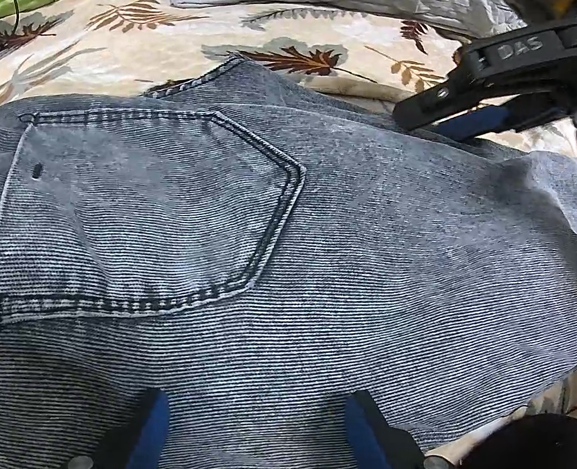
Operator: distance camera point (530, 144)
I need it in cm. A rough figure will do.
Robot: 31 centimetres
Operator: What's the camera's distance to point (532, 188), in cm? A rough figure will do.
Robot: 21 centimetres
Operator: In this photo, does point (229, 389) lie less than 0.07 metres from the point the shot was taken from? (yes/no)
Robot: No
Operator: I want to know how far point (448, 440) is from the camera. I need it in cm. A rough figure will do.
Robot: 11 centimetres
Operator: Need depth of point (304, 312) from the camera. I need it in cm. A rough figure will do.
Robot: 13 centimetres
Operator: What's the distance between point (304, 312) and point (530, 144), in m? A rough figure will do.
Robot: 0.34 metres
